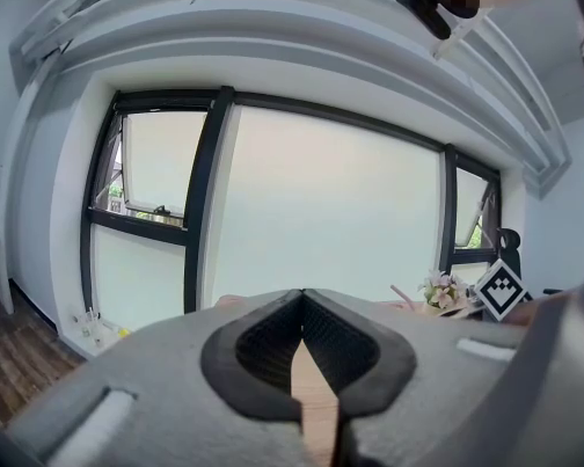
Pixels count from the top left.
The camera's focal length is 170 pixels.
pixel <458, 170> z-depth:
1.11 metres.
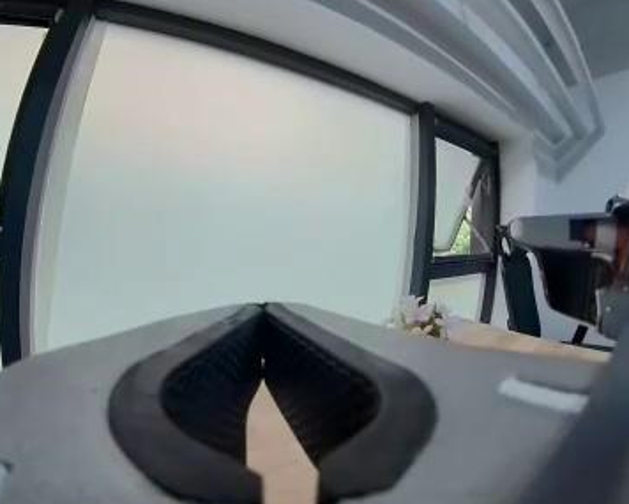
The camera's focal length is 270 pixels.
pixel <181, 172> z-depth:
0.81 metres.
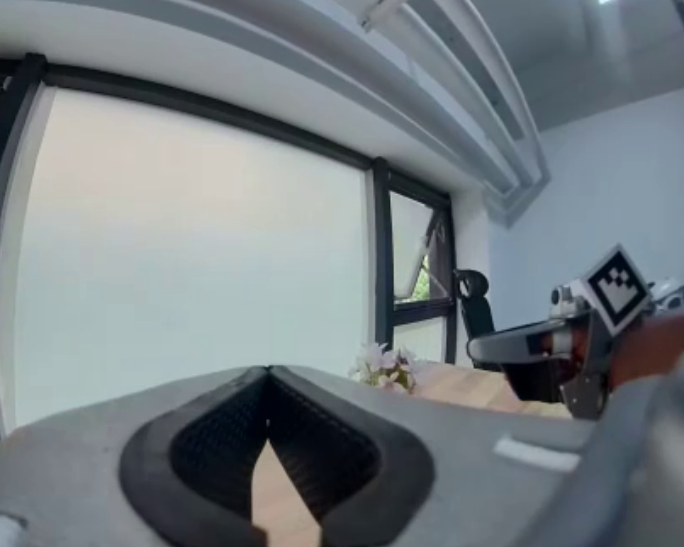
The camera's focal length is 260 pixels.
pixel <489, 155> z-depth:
1.84 metres.
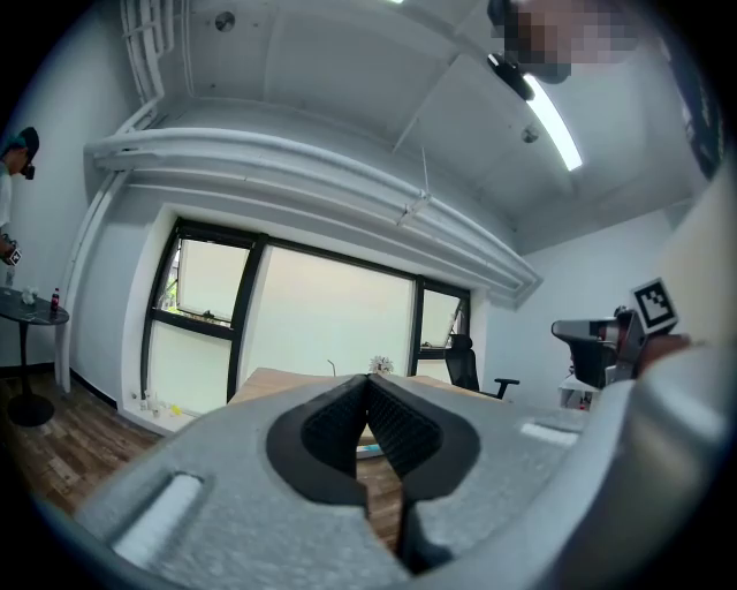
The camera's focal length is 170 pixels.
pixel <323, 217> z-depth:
1.35 metres.
